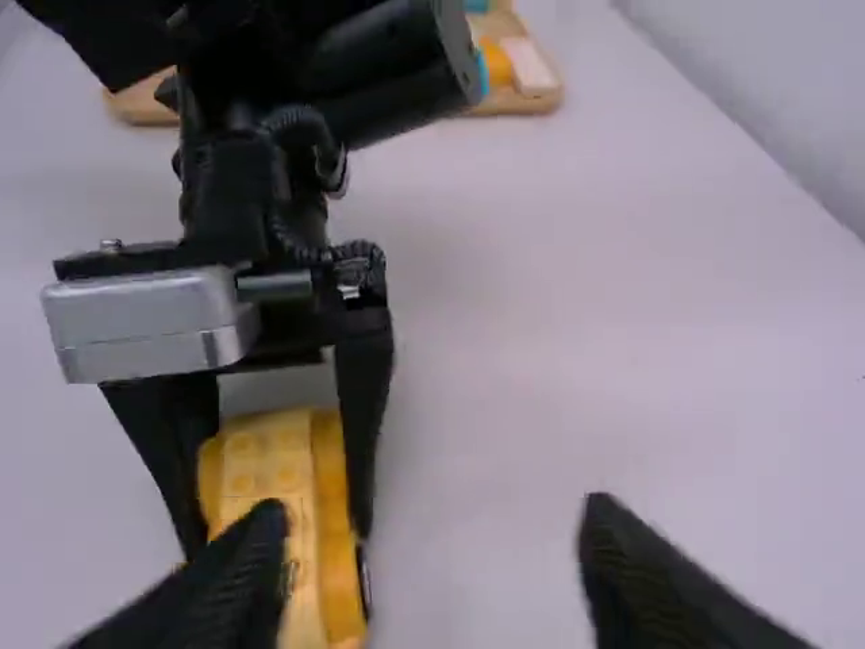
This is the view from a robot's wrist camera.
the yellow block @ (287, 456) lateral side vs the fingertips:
Left.
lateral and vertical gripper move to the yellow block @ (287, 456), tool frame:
Left by 5.3 cm and down by 4.9 cm.
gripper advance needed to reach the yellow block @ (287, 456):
7.8 cm.
